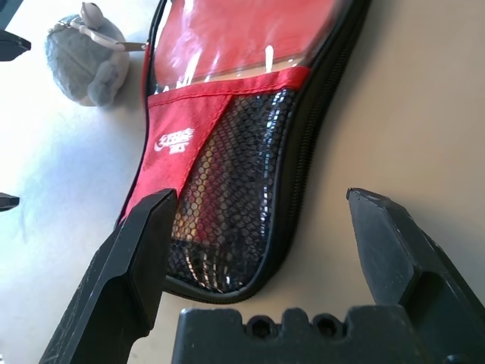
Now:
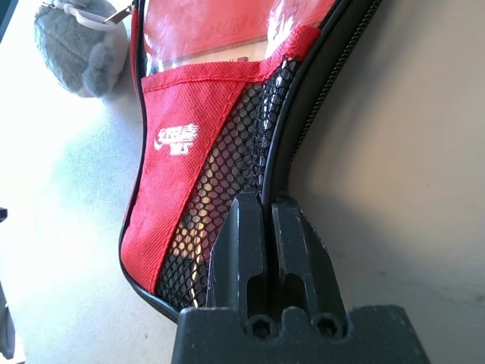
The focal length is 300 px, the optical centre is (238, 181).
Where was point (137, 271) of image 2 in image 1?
hidden
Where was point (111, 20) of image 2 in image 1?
[122, 44]
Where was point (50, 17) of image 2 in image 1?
[64, 34]
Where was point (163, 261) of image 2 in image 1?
hidden
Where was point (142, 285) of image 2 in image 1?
hidden
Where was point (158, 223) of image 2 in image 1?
hidden
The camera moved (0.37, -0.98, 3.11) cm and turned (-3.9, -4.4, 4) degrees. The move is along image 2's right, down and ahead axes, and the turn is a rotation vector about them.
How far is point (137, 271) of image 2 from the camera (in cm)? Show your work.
Same point in image 1: hidden, so can't triangulate
Estimated depth ≈ 15.0 cm
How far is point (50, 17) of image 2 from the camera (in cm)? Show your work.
Same point in image 1: (64, 34)
Lens distortion: small
Without the rotation = (64, 34) rotated by (3.9, 4.4, -4) degrees = (78, 27)
Disparity in x = 78 − 50 = 28 px
Pixels from centre = 78 − 238 = -160 px
Depth = (focal length × move right − pixels from centre × move ahead) ÷ disparity = (300 × 0.37 − (-160) × 3.11) ÷ 28 = (111 − (-497.6)) ÷ 28 = 608.6 ÷ 28 = 21.7 cm
